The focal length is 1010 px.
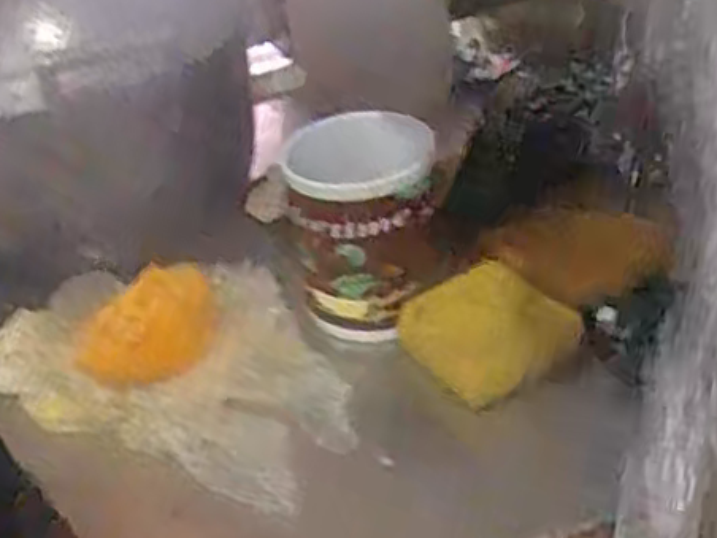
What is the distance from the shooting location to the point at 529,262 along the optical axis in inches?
21.09

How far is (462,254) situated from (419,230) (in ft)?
0.090

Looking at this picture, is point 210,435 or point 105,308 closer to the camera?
point 210,435

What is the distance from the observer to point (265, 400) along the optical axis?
0.501 m

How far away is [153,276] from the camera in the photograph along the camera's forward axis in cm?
54.4

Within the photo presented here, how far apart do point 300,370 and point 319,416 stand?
0.032 metres

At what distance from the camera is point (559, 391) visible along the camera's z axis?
51.1 centimetres

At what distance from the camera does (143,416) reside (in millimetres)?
492

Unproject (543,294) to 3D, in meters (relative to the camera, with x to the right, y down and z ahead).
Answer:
(0.095, 0.013, 0.522)

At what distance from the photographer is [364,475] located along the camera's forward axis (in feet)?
1.579

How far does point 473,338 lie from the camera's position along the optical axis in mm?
530

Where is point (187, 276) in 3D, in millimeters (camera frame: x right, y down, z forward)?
(-91, 4, 543)

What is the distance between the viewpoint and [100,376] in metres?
0.499

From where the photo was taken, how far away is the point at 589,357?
0.505m

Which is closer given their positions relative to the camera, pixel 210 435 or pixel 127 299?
pixel 210 435

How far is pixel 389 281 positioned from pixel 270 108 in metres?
0.361

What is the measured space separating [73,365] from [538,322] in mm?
234

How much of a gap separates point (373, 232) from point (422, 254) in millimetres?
34

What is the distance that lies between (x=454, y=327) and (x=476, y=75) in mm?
323

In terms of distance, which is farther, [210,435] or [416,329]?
[416,329]

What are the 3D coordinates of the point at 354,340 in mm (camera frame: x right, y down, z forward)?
(-2, 39, 549)
